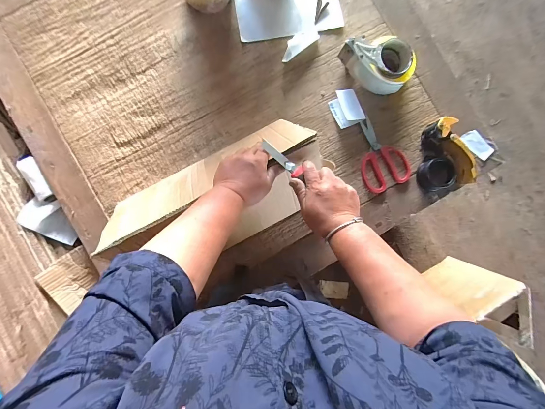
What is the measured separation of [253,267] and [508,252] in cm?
139.8

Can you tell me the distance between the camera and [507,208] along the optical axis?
53.69 inches

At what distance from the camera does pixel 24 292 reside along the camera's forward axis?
59.8 centimetres

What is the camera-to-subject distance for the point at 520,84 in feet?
4.162

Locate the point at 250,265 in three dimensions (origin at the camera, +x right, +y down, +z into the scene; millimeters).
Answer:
(-52, 145, 653)

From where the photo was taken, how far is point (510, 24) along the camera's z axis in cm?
123.3

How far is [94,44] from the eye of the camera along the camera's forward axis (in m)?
0.653

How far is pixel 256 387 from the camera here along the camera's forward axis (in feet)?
0.608

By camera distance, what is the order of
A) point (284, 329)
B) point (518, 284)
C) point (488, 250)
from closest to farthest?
point (284, 329) < point (518, 284) < point (488, 250)

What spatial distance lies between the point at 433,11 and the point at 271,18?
105.4 centimetres

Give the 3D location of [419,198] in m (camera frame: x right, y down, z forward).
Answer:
(0.357, -0.015, 0.672)

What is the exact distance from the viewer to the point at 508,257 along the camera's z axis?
1358 mm

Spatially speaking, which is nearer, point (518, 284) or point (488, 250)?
point (518, 284)

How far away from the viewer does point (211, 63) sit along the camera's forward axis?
26.06 inches

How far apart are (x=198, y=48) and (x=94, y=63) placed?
247mm

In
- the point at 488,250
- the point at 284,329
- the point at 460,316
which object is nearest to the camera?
the point at 284,329

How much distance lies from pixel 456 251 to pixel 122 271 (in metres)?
1.486

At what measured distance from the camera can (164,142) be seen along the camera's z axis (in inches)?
26.15

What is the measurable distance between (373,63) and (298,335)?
0.595m

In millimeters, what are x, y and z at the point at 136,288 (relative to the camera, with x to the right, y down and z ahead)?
(-135, 84, 274)

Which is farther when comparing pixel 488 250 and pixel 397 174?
pixel 488 250

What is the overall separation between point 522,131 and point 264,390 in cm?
168.5

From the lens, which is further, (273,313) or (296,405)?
(273,313)
